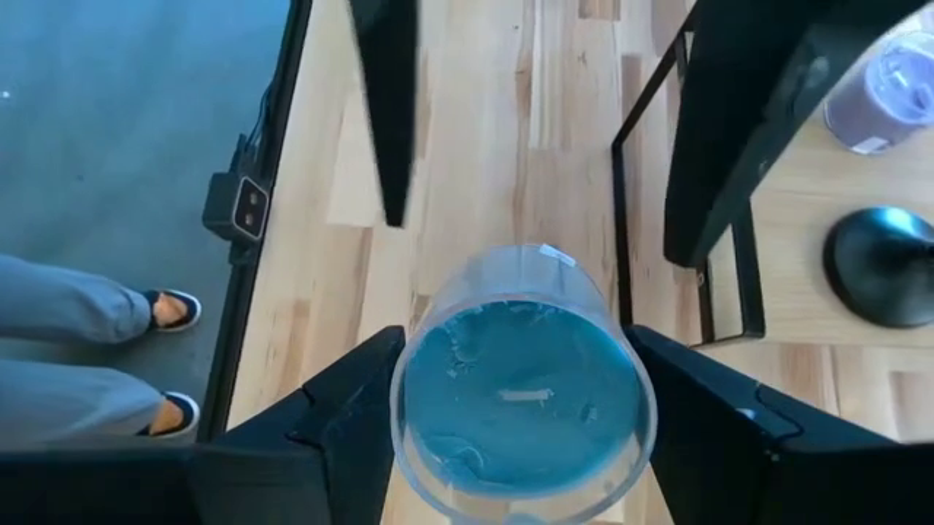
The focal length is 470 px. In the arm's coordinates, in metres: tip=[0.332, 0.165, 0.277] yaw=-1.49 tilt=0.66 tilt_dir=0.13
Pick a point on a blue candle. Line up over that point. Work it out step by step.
Blue candle: pixel (521, 387)
Where the gripper would land: (521, 342)
Gap right in the image ≈ -0.001 m
Gap up in the image ≈ -0.011 m
Image right, in the arm's axes = (cos(yaw), sin(yaw)) = (cos(-1.49), sin(-1.49)) = (0.081, -0.997)
Image up, in the arm's axes = (-sin(yaw), cos(yaw)) = (0.997, 0.081)
Move = gap right * image right + gap up * image up = -0.001 * (0.081, -0.997) + (-0.011) * (0.997, 0.081) = (-0.011, 0.000) m
Goal = tip + move = (0.332, 0.165) + (-0.011, 0.000) = (0.321, 0.165) m
Length of the move = sqrt((-0.011)^2 + 0.000^2) = 0.011 m
Lined up to begin with (within 0.02 m)? 0.011 < 0.02, so yes
